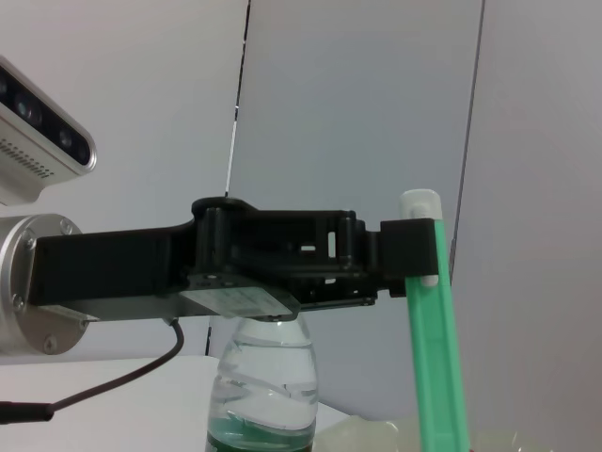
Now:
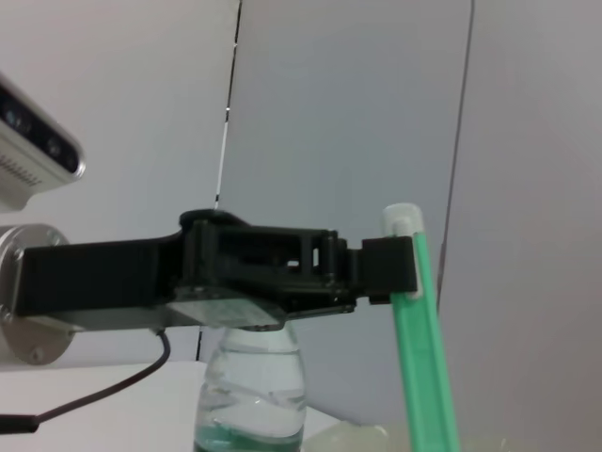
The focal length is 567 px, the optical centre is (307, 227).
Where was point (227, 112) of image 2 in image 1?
[236, 109]
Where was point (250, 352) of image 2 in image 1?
[263, 345]
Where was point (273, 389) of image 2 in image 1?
[286, 382]
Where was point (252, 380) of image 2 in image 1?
[265, 373]
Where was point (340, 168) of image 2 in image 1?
[349, 164]
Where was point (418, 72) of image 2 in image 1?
[428, 69]
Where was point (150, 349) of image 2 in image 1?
[160, 343]
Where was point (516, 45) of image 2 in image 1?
[528, 41]
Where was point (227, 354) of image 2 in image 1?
[240, 347]
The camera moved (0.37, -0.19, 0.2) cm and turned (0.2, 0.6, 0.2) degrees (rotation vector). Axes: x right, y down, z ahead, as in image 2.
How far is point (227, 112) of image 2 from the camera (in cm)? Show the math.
In image 1: (236, 109)
Lens distortion: small
Corrected for the turn = (236, 109) rotated by (-0.2, -0.6, -0.2) degrees = (230, 111)
Parallax in x = 230 - 227 = 3 px, too small to triangulate
Depth ≈ 87.7 cm
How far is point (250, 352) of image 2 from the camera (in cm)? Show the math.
In image 1: (263, 345)
Lens distortion: small
Corrected for the turn = (263, 345) rotated by (-0.2, -0.6, -0.2) degrees = (257, 347)
Parallax in x = 257 - 250 = 7 px, too small to triangulate
Depth ≈ 30.7 cm
